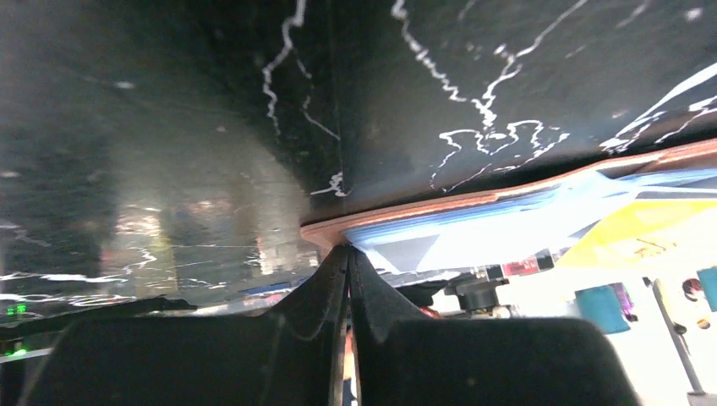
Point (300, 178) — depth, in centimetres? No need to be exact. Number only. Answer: 7
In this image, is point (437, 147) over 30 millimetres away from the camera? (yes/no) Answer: yes
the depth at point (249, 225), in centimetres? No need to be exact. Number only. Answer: 10
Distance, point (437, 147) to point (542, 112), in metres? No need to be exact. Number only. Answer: 0.02
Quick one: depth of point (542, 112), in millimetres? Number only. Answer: 64
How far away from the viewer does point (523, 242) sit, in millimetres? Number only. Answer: 143
